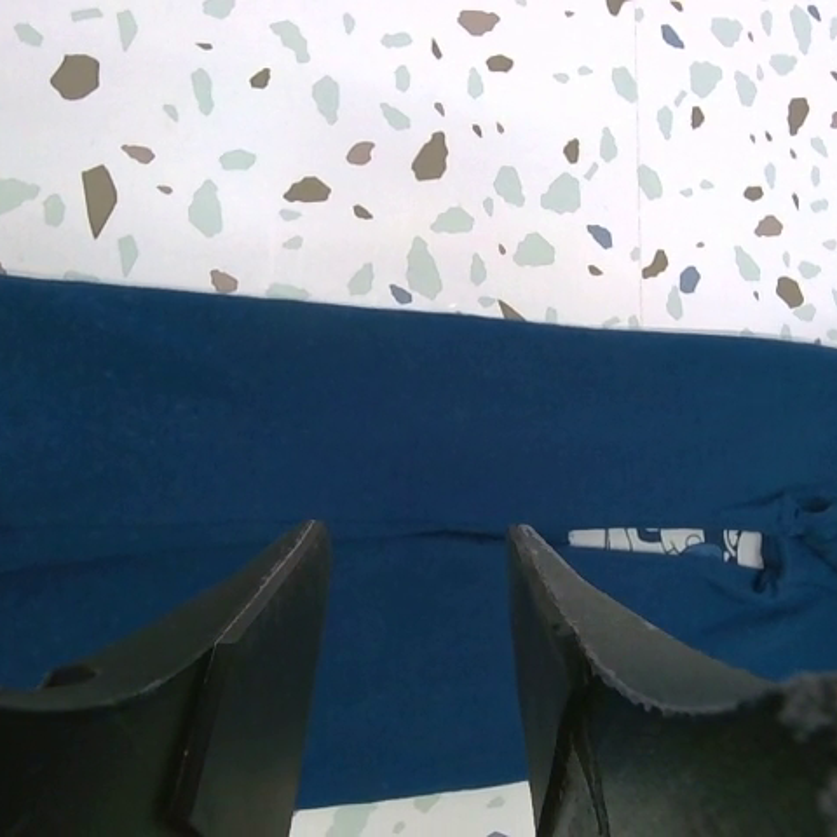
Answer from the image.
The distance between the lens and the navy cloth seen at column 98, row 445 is 0.244 m.
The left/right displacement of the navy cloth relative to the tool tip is 0.119 m to the left.
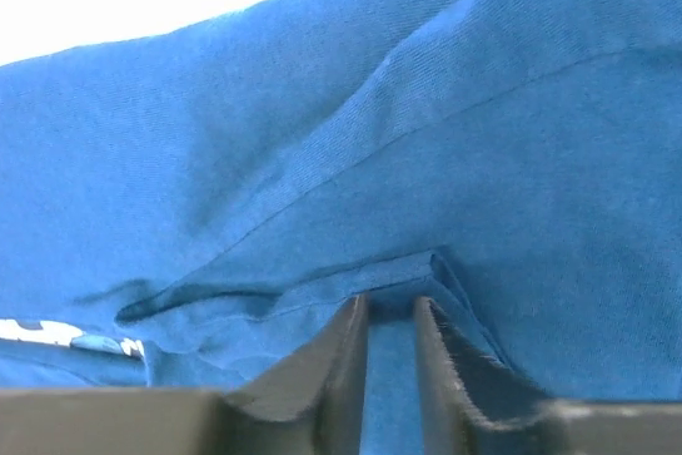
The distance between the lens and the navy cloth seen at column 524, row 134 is 0.127 m.
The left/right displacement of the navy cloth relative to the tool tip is 0.035 m to the right.
